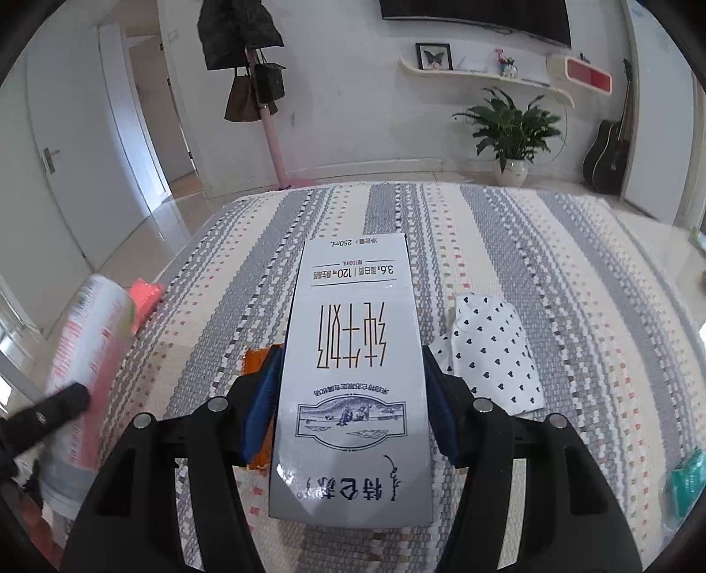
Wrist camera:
Q: I want to know how far the worktop at <530, 247> is from the camera. (in millimeters) Digits only.
A: 230
Q: With the heart-print wrapper at <490, 348> as zero, what's the depth of the spot at pixel <251, 350>? (in millimeters) Digits only.
A: 42
Q: How far does the spot at pixel <293, 410> lie from the point of view of this shot? (in millimeters) Digits only.
A: 88
Q: What's the depth of the white milk carton at <353, 353> in this frame? (in millimeters) Digits only.
A: 100
Q: Looking at this photo, would you say the spot at pixel <345, 63> is nearer to the camera than the spot at pixel <502, 338>? Reply YES or NO.
A: NO
Q: The spot at pixel <365, 149> nearer to the lens than the spot at pixel <521, 149>? Reply YES or NO.
A: NO
